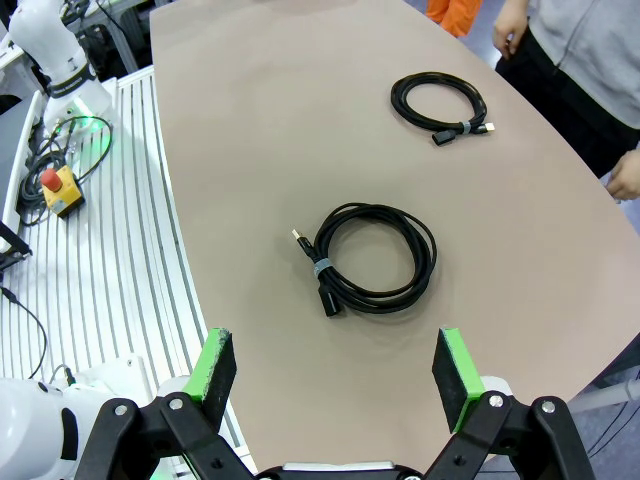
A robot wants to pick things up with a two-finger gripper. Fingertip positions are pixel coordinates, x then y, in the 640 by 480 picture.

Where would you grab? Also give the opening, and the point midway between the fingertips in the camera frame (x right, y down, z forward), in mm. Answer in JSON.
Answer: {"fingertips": [[467, 112], [490, 120]], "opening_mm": 39, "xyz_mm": [247, -204, 500]}

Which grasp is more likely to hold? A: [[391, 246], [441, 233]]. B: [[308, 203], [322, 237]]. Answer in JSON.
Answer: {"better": "A", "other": "finger_hits_object"}

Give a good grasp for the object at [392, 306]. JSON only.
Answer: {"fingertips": [[401, 261], [442, 268]]}

